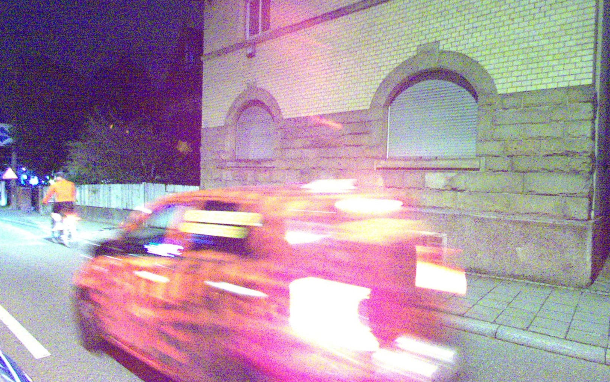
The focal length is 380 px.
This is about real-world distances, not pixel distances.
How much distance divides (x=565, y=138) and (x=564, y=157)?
0.25m

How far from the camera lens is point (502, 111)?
18.5ft

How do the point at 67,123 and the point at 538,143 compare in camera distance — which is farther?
the point at 67,123

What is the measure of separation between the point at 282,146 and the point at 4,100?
2778cm

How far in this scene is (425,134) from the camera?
6.64m

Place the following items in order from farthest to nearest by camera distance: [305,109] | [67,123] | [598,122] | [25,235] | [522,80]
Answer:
[67,123]
[25,235]
[305,109]
[522,80]
[598,122]

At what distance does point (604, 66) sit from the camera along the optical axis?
507 cm

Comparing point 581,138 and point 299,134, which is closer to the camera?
point 581,138

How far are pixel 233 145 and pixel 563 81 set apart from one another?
7.46 m

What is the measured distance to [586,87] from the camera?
193 inches

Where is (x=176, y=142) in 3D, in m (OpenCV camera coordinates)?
(-7.81, -2.86, 22.84)

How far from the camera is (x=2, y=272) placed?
6.85m

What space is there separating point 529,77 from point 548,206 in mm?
1825

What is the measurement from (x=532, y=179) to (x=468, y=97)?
1.65 meters

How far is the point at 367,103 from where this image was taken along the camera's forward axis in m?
7.16

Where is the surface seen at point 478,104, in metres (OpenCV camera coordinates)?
(2.81, -1.36, 6.02)

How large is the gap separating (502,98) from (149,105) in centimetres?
4108

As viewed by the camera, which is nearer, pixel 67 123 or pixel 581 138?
pixel 581 138

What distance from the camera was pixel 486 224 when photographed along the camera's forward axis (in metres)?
5.84

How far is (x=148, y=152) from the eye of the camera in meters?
17.3

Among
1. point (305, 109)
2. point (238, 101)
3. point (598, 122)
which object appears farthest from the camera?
point (238, 101)

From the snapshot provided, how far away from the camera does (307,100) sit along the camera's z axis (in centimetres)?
820

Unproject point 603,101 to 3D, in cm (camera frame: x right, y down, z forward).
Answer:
(406, -118, 504)
